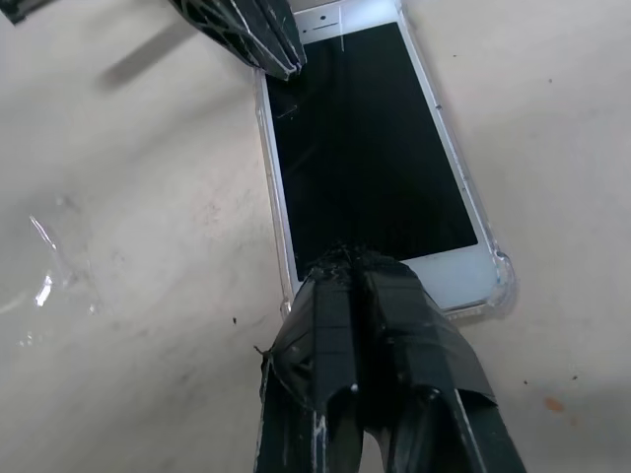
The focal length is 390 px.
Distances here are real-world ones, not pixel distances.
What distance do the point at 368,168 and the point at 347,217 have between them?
0.64 inches

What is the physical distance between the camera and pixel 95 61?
0.149m

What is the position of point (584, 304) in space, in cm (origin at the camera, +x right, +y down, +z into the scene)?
(6.4, 1.6, 9.1)

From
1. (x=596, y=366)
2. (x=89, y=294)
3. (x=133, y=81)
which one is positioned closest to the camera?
(x=596, y=366)

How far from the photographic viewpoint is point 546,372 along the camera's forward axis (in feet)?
0.285

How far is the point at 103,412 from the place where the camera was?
0.099 metres

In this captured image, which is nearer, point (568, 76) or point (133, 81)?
point (568, 76)

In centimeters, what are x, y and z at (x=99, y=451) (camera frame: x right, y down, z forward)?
(-5.3, 5.4, 9.5)

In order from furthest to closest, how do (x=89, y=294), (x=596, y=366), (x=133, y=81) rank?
(x=133, y=81) > (x=89, y=294) > (x=596, y=366)

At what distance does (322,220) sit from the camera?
108 millimetres

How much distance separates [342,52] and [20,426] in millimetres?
143

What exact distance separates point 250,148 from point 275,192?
0.020 m

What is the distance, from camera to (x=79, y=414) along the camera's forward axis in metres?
0.100

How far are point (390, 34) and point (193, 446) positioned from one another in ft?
0.443

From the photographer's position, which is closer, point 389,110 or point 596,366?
point 596,366

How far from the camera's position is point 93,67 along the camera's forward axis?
14.8 centimetres

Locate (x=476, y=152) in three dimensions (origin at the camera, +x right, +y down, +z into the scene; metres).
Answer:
(0.047, -0.023, 0.109)

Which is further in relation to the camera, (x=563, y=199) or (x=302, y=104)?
(x=302, y=104)

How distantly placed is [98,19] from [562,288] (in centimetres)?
18.9

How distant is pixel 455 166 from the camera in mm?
109

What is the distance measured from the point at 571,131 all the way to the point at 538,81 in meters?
0.019

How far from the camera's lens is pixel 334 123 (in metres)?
0.119

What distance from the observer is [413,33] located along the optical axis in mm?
129
